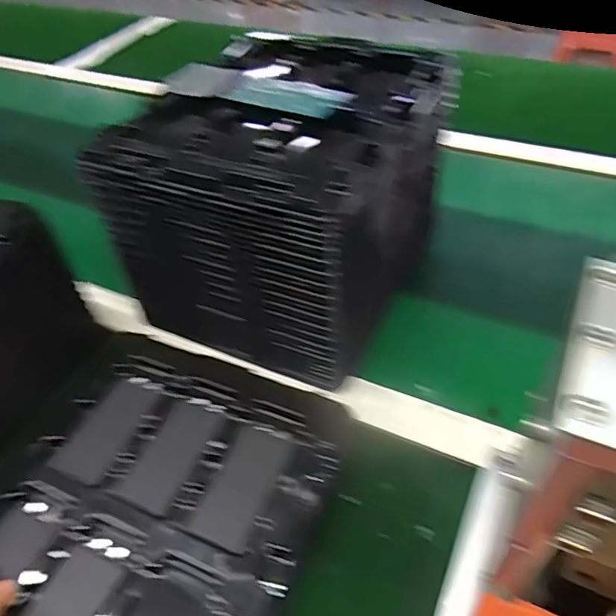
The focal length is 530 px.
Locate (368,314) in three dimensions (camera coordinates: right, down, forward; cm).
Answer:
(5.5, 0.6, 48.7)

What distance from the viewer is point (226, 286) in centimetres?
42.4

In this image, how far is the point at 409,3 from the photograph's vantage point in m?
2.424

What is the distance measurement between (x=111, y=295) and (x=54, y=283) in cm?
5.9

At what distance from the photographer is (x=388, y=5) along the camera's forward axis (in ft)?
8.001

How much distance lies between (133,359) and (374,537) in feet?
0.766

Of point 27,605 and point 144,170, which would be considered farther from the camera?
point 144,170

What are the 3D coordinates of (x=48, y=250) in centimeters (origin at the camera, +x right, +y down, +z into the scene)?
(-21.1, -4.7, 43.4)

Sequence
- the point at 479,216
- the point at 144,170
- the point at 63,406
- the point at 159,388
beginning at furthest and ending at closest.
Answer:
the point at 479,216 → the point at 63,406 → the point at 159,388 → the point at 144,170

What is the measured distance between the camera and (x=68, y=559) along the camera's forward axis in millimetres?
345

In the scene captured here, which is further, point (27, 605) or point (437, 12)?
point (437, 12)

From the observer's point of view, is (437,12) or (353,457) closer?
(353,457)

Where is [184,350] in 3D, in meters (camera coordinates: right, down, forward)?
(-0.104, 0.036, 0.449)

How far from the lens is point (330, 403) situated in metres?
0.405

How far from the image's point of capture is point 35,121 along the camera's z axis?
5.065 feet

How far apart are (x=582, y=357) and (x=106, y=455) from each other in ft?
1.096

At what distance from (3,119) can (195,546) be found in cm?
156.0

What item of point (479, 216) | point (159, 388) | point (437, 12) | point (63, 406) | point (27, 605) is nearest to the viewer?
point (27, 605)

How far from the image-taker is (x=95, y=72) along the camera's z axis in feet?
3.279

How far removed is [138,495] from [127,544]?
0.109 ft

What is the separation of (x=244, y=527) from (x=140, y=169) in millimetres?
258

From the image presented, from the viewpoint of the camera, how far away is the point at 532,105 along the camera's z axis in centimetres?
77.0

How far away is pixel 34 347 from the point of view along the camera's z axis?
1.460ft
